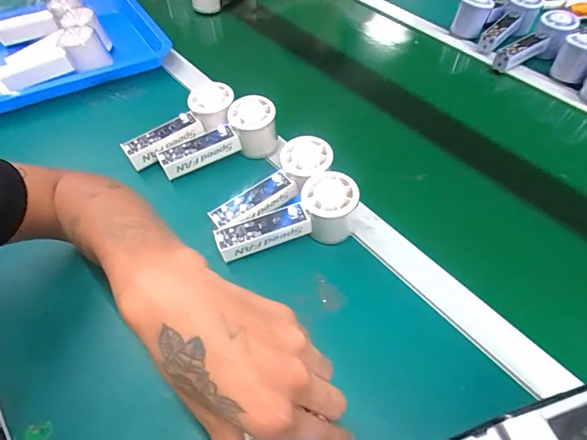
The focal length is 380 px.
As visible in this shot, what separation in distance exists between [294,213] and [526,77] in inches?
20.46

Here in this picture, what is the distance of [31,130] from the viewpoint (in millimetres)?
551

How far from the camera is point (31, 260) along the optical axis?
1.332 feet

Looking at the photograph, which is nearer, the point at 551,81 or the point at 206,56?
the point at 551,81

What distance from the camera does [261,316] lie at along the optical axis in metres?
0.228

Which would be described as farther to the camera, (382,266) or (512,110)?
(512,110)

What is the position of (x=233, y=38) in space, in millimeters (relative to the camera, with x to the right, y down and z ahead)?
(-126, -379, 798)

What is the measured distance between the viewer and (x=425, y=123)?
646mm

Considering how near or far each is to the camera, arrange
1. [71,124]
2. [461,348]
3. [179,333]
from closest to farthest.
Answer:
[179,333] → [461,348] → [71,124]

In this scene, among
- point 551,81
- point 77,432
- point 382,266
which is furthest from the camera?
point 551,81

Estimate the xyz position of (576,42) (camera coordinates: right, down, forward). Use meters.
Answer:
(0.453, -0.284, 0.612)

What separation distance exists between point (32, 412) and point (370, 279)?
0.319 metres

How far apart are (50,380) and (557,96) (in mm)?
780

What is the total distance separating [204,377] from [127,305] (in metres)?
0.059

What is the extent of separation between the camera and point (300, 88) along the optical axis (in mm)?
744

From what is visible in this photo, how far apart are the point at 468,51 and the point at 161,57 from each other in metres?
0.544

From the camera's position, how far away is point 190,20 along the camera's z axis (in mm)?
843

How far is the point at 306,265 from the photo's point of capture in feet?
1.299

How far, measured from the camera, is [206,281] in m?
0.218

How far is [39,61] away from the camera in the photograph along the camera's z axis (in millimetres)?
588

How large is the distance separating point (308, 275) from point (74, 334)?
228 millimetres

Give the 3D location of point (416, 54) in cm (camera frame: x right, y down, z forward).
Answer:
(24.5, -32.9, 75.8)
